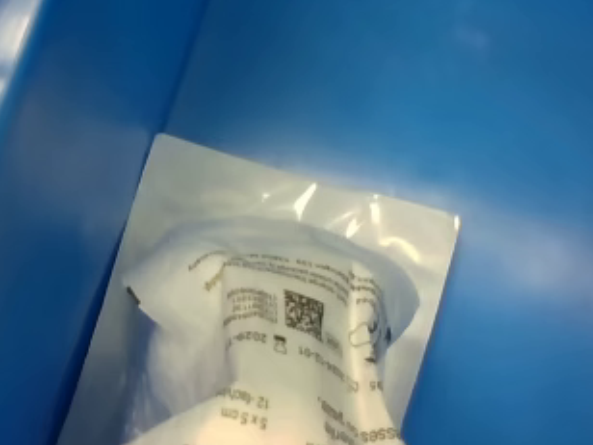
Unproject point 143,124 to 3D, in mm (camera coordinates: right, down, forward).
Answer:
(-32, -21, 249)

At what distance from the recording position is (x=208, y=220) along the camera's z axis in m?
0.25

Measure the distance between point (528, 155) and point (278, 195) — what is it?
58 mm

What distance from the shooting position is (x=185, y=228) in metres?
0.25

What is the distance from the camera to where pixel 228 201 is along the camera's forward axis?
0.852ft

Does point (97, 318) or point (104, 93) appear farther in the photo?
point (97, 318)

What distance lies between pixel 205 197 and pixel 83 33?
3.09 inches

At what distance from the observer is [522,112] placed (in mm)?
276

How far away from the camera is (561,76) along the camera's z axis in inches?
10.98

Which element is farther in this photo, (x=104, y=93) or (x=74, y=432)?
(x=74, y=432)

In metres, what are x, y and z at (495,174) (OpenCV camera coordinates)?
(0.045, -0.011, 0.271)

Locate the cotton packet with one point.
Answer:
(270, 374)

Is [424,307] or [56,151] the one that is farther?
[424,307]

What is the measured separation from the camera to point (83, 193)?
0.707ft

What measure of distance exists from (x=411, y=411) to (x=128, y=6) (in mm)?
107

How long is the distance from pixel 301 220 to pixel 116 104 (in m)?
0.06

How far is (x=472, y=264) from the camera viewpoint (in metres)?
0.27

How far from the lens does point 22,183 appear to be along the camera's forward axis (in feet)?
0.58
